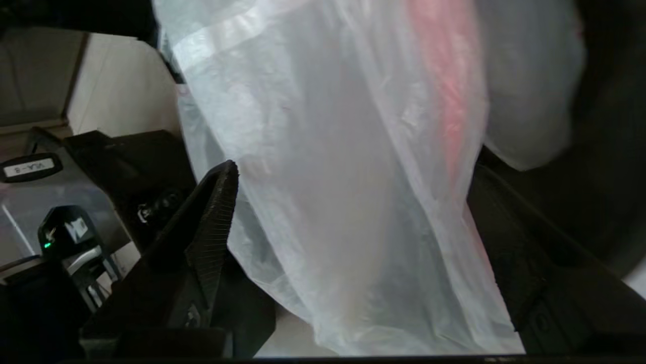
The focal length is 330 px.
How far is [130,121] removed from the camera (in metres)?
0.66

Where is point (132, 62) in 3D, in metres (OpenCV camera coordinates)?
(-0.378, -0.237, 0.634)

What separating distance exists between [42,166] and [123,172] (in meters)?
0.09

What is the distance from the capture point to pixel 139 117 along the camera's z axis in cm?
64.7

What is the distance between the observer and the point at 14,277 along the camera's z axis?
0.40 metres

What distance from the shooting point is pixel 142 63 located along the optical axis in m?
0.62

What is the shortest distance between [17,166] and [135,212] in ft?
0.51

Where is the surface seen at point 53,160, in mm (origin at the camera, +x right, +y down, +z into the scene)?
(-328, -28, 389)

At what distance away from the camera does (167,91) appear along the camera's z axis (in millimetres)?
615

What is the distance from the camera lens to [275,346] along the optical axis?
2.184 ft

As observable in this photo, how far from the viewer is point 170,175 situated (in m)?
0.45

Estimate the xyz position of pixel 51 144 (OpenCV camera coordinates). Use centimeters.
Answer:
(-34.4, -4.8, 40.6)

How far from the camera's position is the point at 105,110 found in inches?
26.68

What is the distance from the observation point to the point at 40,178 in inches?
15.56
